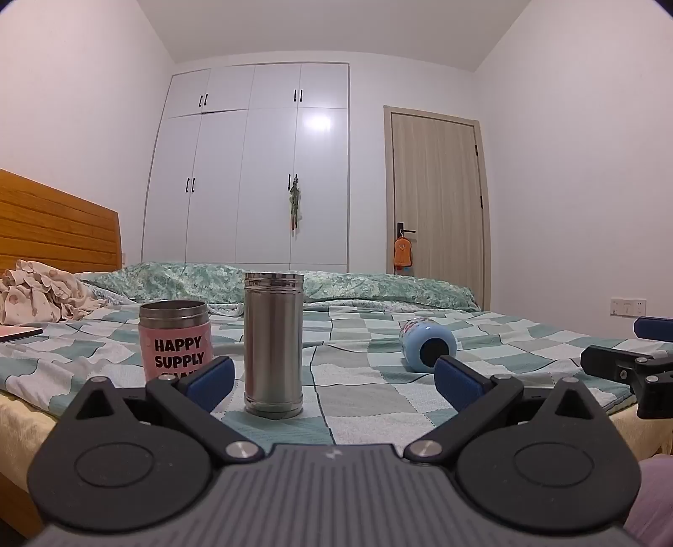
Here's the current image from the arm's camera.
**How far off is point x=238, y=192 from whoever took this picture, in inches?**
91.2 in

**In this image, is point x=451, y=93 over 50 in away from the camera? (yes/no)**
yes

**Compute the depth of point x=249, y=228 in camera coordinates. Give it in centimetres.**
232.0 cm

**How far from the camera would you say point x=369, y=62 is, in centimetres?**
238.2 cm

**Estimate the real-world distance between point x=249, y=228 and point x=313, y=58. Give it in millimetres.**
1677 mm

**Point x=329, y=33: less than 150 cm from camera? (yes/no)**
no

